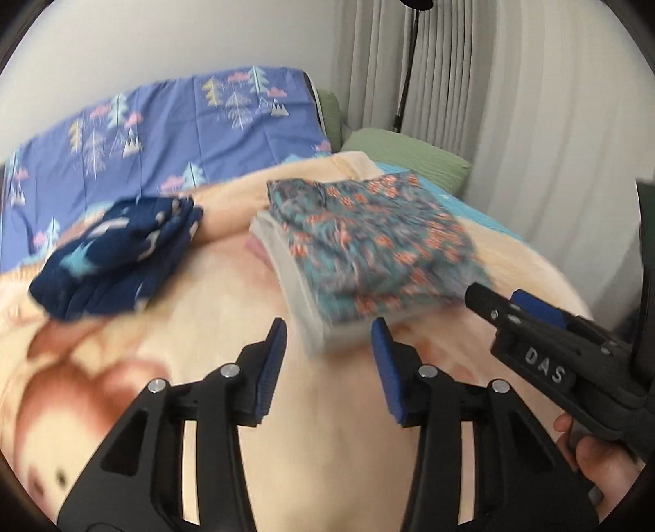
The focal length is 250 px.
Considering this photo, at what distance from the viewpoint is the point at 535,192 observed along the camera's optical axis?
2.029ft

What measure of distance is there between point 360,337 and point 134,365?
0.687 feet

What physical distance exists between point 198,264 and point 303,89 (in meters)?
1.00

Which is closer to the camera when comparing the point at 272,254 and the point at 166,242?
the point at 272,254

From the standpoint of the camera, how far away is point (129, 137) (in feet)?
2.01

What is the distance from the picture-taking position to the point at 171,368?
6.83 inches

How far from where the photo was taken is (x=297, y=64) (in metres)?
1.03

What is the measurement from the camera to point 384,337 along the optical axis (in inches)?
4.15

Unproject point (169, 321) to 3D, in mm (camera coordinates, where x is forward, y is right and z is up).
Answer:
(214, -162, -64)

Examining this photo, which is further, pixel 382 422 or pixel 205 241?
pixel 205 241

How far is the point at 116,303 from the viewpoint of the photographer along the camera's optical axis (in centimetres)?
19.8

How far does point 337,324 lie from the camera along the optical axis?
185mm

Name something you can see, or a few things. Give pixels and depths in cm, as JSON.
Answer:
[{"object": "peach blanket", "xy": [197, 327], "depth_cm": 21.5}, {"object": "folded white garment", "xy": [295, 287], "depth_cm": 20.4}, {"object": "black lamp stand", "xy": [409, 70], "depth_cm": 83.6}, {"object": "crumpled navy patterned garment", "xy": [119, 254], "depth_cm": 18.4}]

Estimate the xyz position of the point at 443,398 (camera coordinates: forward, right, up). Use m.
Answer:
(0.063, 0.036, -0.043)

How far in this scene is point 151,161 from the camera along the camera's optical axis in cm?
68.1

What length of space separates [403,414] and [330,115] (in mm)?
1272

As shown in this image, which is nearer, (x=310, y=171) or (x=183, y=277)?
(x=183, y=277)

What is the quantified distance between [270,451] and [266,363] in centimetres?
10.1
